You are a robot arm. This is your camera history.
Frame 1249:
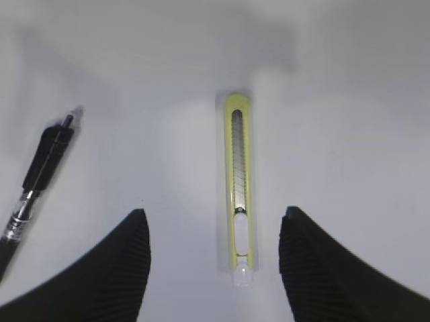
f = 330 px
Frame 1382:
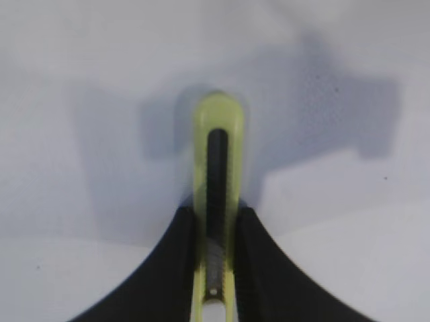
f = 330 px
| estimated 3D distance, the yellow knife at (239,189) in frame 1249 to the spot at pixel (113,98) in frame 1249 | 9.6 cm. |
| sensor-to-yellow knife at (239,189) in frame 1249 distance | 20.9 cm. |
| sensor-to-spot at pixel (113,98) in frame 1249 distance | 20.3 cm. |
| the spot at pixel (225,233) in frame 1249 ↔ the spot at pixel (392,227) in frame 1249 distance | 11.2 cm. |
